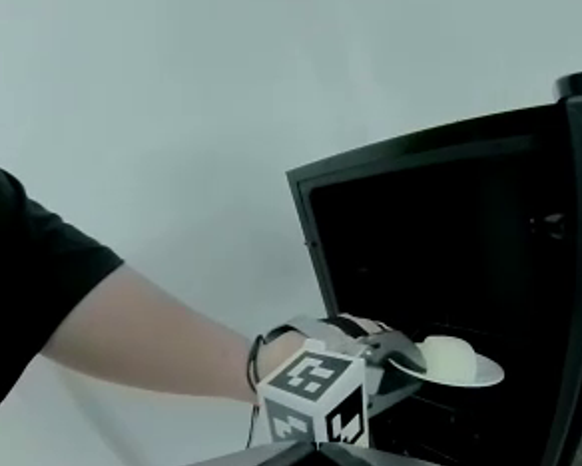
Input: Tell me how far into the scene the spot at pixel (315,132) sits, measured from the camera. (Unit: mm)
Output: 901 mm.
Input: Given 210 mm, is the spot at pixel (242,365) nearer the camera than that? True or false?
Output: False.
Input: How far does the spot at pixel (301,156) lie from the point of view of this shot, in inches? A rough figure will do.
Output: 34 in.
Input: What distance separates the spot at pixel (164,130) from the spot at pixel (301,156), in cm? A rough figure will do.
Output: 38 cm.
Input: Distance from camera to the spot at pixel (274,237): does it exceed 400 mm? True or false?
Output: True.
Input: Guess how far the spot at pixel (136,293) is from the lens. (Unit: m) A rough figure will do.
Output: 0.26 m.
